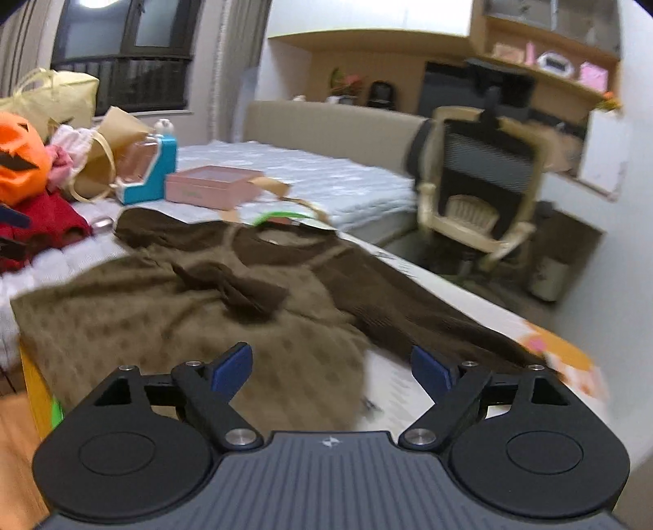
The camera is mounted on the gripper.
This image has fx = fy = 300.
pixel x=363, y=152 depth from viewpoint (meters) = 1.63
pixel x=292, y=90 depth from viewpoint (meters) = 2.27
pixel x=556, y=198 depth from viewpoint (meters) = 1.16
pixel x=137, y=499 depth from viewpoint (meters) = 0.03
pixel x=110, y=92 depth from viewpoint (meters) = 1.82
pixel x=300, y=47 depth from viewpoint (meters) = 2.04
